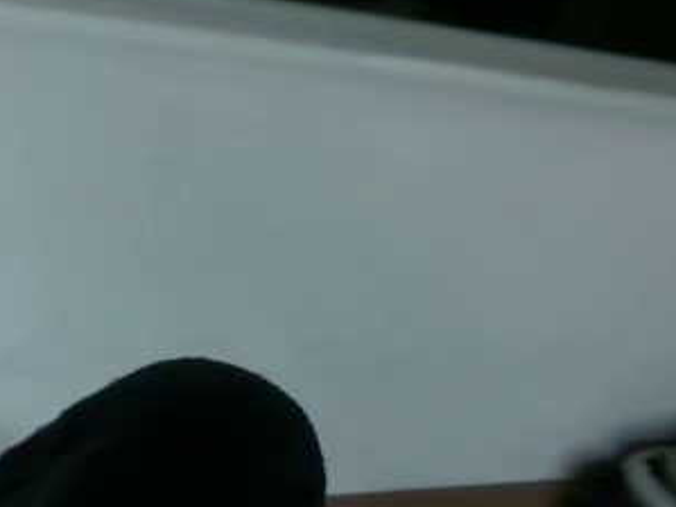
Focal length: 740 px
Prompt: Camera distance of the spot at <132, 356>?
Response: Approx. 47.0 cm

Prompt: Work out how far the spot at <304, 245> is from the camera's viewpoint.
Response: Approx. 47.2 cm

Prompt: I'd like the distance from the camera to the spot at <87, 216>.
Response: Approx. 41.0 cm

